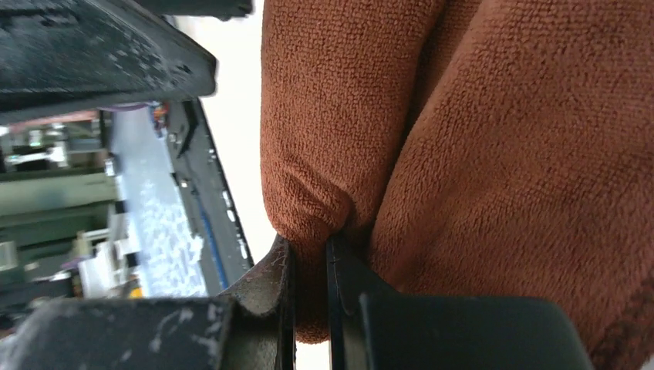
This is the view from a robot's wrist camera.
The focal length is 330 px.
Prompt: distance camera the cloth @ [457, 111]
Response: 3.7 inches

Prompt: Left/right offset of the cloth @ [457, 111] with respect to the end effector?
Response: right: 1.6 inches

